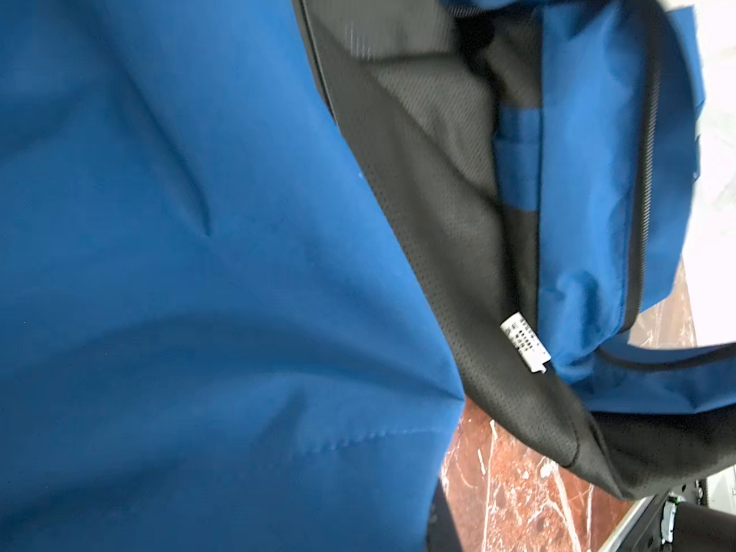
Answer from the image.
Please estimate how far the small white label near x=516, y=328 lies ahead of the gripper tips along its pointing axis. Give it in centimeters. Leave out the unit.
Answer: 13.6
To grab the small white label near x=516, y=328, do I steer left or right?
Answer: right
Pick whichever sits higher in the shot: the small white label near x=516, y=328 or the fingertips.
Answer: the small white label near x=516, y=328
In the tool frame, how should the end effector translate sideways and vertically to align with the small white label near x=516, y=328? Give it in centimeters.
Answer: 6.7 to the right, 4.0 down
